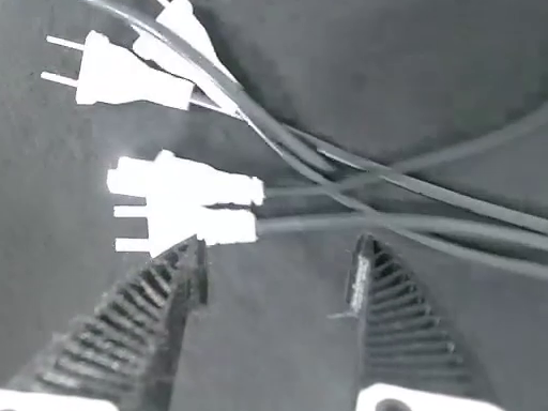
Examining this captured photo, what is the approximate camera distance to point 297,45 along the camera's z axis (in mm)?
159

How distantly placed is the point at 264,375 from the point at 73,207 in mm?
101

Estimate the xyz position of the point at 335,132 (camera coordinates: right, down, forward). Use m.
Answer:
(0.021, -0.025, 0.166)

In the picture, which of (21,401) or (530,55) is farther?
(530,55)

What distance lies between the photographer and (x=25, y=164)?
18.3 centimetres

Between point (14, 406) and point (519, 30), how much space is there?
161mm

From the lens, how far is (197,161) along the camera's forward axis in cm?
17.4

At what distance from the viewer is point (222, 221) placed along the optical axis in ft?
0.573

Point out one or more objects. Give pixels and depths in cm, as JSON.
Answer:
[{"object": "plugs", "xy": [189, 187], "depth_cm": 16.9}]

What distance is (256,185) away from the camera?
16.7cm

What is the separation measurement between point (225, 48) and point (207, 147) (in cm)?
3.5

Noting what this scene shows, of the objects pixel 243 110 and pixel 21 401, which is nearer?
pixel 21 401

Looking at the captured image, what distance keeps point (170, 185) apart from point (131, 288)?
7.0cm

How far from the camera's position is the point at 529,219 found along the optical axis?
16.7 centimetres

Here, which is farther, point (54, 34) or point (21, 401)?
point (54, 34)

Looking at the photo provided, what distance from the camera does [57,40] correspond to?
16.8 cm

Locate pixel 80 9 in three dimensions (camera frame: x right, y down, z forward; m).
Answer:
(-0.067, -0.068, 0.163)

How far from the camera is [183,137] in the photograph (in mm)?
172
